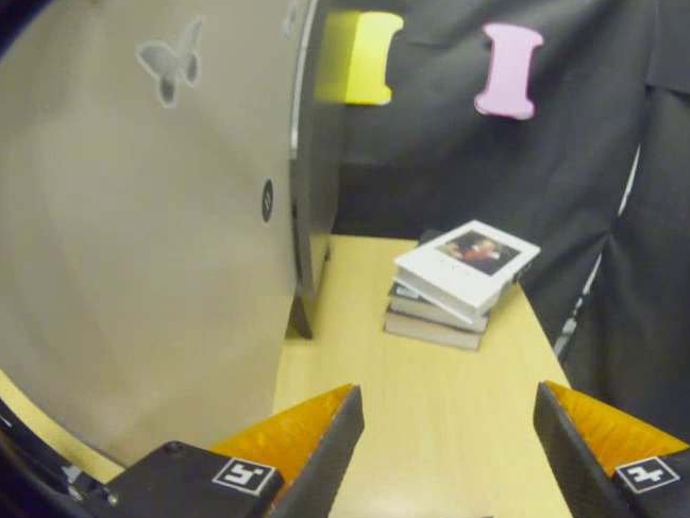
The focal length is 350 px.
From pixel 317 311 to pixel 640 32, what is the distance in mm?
1142

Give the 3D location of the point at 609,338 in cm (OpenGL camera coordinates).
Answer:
(82.6, -30.2, -82.4)

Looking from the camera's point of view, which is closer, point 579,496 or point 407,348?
point 579,496

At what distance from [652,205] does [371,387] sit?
0.88 metres

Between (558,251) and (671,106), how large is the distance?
0.59m

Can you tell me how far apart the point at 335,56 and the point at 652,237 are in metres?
0.91

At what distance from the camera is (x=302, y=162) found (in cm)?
36.5

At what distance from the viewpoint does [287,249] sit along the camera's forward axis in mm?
406

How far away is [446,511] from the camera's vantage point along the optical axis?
285 mm

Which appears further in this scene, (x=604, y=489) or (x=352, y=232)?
(x=352, y=232)

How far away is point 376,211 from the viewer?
2.889 ft

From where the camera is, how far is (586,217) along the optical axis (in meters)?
0.77

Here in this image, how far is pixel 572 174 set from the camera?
2.372 ft

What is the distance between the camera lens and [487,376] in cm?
45.5

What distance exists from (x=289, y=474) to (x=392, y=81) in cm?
84.3

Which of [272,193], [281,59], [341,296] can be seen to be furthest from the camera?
[341,296]

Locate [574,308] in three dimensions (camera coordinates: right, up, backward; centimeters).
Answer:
(77.1, -20.0, -96.2)

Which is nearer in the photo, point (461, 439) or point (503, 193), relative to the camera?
point (461, 439)

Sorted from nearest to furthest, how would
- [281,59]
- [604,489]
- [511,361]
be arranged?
[604,489]
[281,59]
[511,361]

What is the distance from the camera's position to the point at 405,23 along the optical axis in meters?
0.64

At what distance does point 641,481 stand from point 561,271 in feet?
3.35

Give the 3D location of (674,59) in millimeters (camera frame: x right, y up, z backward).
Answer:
(778, 623, -410)

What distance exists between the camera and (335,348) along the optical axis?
53.4cm
